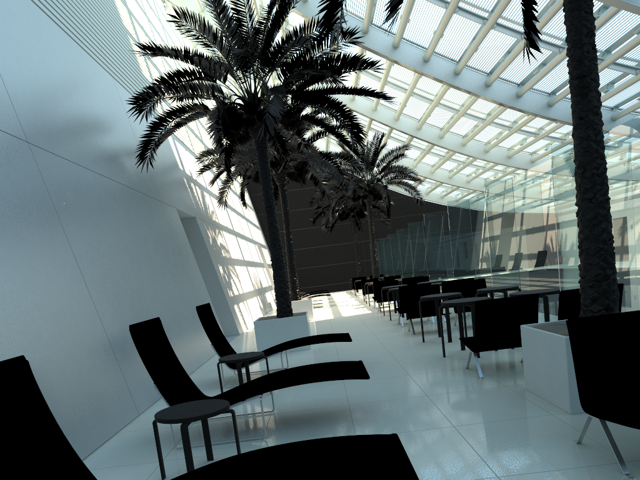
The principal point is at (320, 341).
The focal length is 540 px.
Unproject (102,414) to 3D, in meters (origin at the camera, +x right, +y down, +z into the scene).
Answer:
(-2.21, 0.74, 5.52)

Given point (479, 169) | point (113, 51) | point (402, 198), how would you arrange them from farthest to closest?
point (402, 198) > point (479, 169) > point (113, 51)

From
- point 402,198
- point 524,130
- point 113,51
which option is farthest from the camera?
point 402,198

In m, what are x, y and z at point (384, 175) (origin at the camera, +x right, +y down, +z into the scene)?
(2.78, -7.21, 23.65)

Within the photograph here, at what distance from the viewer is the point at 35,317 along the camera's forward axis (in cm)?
494

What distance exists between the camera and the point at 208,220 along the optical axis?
1596 centimetres

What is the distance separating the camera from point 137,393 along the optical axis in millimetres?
6569

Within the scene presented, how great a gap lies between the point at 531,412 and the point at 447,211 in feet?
36.1

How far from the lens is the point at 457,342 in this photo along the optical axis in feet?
29.2

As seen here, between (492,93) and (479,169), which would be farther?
(479,169)

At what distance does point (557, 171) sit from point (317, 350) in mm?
4887

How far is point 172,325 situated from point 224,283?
20.3ft

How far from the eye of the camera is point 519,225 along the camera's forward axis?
9.70 meters

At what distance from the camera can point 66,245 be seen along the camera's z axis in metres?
6.07

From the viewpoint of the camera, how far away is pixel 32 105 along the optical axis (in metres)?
6.49

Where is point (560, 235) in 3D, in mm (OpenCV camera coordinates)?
(3134, -1372, 7088)

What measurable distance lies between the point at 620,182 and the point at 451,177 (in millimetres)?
22601

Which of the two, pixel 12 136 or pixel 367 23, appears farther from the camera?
pixel 367 23

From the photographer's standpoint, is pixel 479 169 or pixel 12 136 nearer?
pixel 12 136

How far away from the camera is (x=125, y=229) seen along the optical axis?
828 cm

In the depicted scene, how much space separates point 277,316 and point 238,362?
436cm

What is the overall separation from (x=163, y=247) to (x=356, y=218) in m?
24.2

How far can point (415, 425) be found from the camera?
4.71 meters
